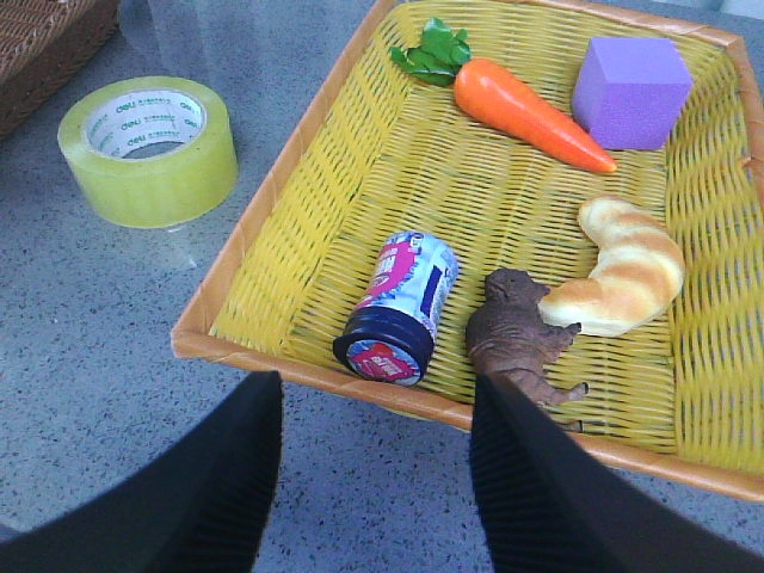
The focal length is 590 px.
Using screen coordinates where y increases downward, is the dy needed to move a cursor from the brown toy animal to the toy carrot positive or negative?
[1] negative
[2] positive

[1] negative

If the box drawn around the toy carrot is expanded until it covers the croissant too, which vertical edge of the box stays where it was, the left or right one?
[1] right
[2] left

[2] left

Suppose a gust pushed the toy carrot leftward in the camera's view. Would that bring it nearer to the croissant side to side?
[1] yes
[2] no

[2] no

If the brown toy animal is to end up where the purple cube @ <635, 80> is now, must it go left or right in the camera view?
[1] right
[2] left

[1] right

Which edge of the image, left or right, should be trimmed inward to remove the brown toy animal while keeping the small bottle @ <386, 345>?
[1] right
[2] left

[1] right

